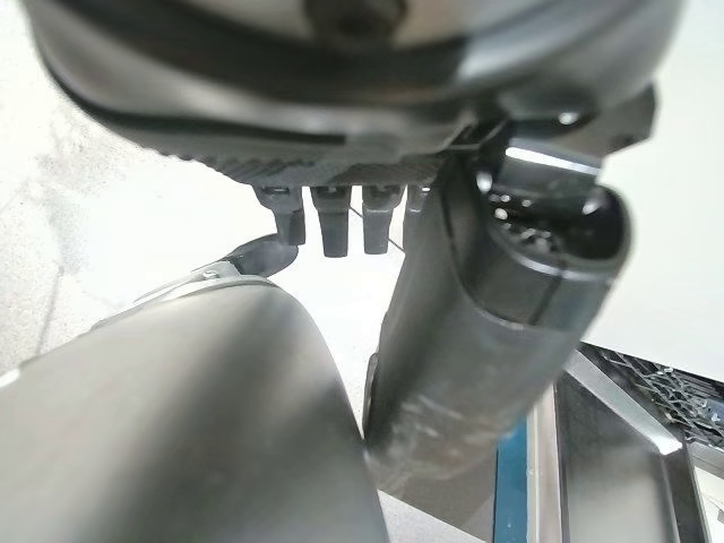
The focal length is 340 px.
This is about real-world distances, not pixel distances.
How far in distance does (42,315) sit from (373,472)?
769 mm

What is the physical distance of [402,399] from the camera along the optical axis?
0.065 meters

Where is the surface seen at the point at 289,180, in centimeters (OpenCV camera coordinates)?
(-1.8, -2.2, 7.0)

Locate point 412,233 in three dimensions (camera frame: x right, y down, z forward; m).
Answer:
(0.006, -0.009, 0.058)

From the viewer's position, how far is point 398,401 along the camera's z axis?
0.216 ft

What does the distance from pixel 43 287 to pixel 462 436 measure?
0.781 m

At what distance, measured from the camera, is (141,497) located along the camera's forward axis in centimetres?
6.7

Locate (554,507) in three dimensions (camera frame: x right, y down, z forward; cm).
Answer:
(23.8, 29.2, 45.9)

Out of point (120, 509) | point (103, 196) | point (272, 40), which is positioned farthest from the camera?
point (103, 196)

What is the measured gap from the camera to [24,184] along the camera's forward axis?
1.813 feet

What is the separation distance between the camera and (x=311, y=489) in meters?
0.062

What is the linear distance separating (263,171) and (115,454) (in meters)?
0.061

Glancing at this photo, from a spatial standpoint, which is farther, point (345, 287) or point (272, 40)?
point (345, 287)

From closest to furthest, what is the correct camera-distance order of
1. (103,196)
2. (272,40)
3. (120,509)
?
(272,40), (120,509), (103,196)

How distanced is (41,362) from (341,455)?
2.62 inches

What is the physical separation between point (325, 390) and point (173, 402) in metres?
0.036

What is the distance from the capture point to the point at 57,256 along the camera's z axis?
0.579 m

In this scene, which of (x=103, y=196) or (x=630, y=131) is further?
(x=103, y=196)

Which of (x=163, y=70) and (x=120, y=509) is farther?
(x=120, y=509)

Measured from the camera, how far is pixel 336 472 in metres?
0.068

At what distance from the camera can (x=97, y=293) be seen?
0.600 metres

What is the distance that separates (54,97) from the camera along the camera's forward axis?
53.5 cm

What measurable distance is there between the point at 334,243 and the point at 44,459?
103mm
